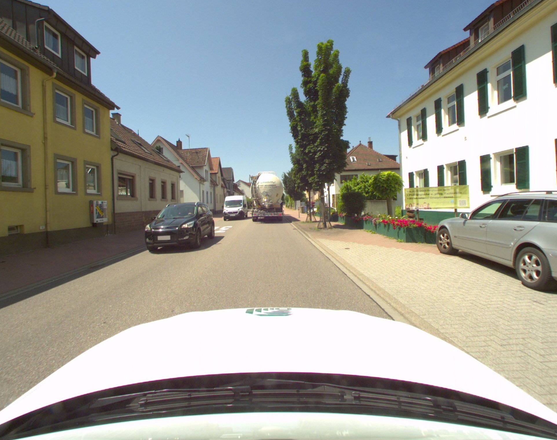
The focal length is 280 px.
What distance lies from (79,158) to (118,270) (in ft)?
26.1

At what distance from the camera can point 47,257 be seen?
28.1 ft

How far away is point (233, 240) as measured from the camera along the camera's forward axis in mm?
11414

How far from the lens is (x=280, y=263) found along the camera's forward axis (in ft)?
23.0

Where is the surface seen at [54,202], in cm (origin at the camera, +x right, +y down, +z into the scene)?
(-875, -69, 1054)

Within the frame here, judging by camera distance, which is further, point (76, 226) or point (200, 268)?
point (76, 226)

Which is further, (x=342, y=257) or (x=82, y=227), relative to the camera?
(x=82, y=227)

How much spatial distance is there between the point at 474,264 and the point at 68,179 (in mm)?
14335

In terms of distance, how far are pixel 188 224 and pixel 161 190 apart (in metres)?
12.5

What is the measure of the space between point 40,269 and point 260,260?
5655mm

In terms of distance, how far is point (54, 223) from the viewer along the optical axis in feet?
34.5

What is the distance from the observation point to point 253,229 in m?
16.1

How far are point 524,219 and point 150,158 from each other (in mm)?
19536

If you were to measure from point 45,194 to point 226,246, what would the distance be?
706cm

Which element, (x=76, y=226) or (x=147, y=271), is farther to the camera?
(x=76, y=226)

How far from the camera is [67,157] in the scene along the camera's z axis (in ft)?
36.6

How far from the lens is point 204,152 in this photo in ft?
120

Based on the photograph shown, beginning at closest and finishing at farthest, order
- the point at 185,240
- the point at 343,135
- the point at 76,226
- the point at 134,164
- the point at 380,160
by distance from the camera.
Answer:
1. the point at 185,240
2. the point at 76,226
3. the point at 343,135
4. the point at 134,164
5. the point at 380,160

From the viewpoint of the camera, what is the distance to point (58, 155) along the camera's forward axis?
35.1 ft

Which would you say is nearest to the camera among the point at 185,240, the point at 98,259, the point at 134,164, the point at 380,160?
the point at 98,259

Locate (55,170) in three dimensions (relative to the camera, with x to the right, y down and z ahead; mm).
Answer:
(-8785, -1904, 10520)

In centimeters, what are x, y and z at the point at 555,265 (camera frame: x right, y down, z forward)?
(379, 60, 413)

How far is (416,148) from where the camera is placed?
18.3m
